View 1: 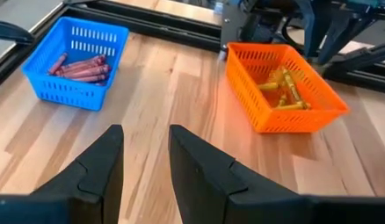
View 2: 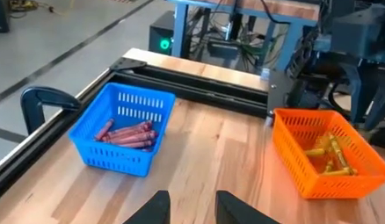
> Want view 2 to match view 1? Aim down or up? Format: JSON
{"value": "down"}
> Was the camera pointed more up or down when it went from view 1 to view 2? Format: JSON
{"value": "up"}
